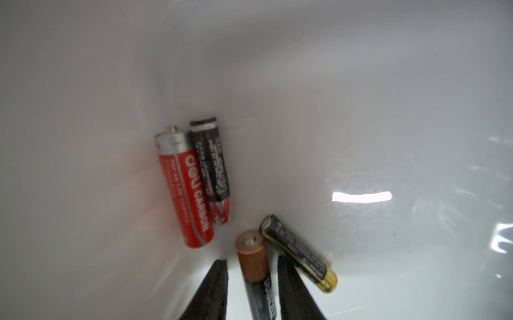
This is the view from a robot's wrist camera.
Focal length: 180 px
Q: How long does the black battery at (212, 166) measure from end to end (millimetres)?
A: Around 41mm, longest side.
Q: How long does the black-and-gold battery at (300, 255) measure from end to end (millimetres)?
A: Around 48mm, longest side.
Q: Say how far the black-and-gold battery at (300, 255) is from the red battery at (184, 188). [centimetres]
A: Around 5.7cm, point to point.
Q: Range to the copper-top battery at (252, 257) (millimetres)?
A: The copper-top battery at (252, 257) sits about 78mm away.
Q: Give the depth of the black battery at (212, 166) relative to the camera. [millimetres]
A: Its depth is about 71mm.
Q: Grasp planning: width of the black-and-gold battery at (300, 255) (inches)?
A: Somewhere near 0.4in.
